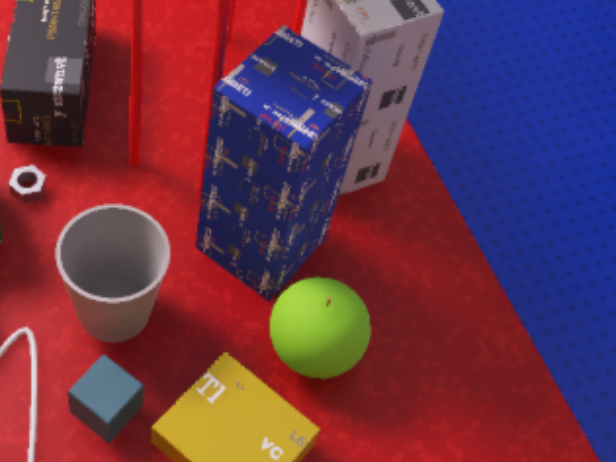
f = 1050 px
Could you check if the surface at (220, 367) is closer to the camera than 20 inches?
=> Nope
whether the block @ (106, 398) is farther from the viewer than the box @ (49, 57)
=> Nope
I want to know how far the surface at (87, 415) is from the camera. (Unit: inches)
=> 28 inches from the camera.
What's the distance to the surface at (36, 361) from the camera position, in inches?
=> Around 29 inches.
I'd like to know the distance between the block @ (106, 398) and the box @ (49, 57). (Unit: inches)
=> Roughly 11 inches.
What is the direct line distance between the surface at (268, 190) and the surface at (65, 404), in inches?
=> About 8 inches.
